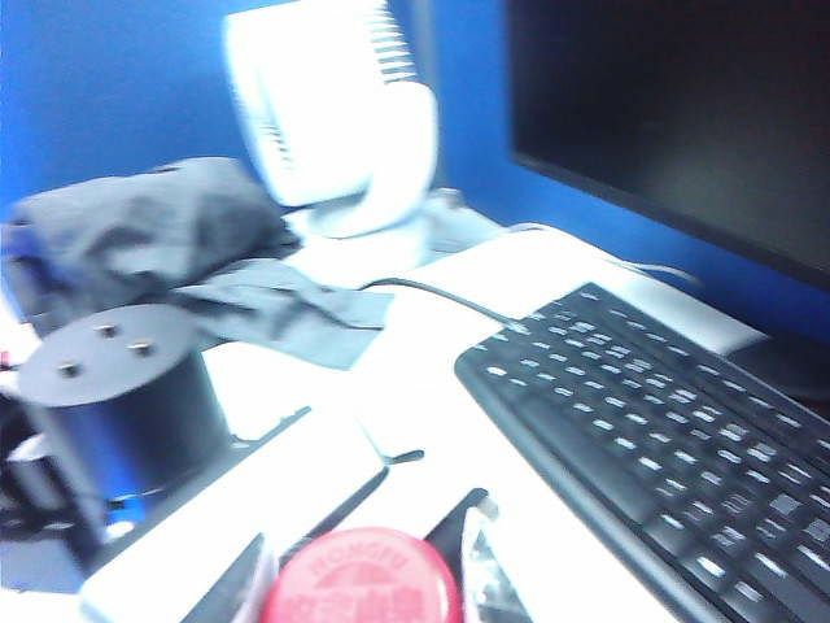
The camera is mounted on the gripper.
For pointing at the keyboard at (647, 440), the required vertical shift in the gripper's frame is down.
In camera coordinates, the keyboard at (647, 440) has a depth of 37 centimeters.
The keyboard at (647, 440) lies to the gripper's right.
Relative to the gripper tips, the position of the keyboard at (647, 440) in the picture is higher.
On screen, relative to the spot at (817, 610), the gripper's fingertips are higher.
